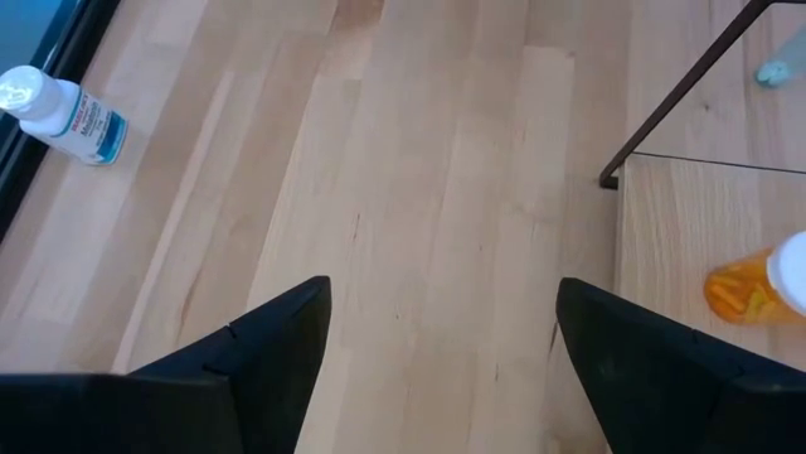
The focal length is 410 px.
### After mirroring the image top-to-bottom, on which side of the gripper, right or left, would the orange bottle at 757,285 sit?
right

### If you pan a magnifier downward starting at the photo's top edge, which of the white-capped bottle at 63,115 or the orange bottle at 757,285 does it pass over first?
the white-capped bottle

### Under the rule 'ignore the orange bottle at 757,285 unless it is the farther of it and the white-capped bottle at 63,115 from the lens', is the orange bottle at 757,285 ignored?
yes

### To slide the white bottle cap at 29,87 to the horizontal centre of the photo, which way should it move, right or left?
right

### A time-of-flight sensor at the camera times light round trips. Which gives the longer round trip: the white-capped bottle at 63,115 or the orange bottle at 757,285?
the white-capped bottle

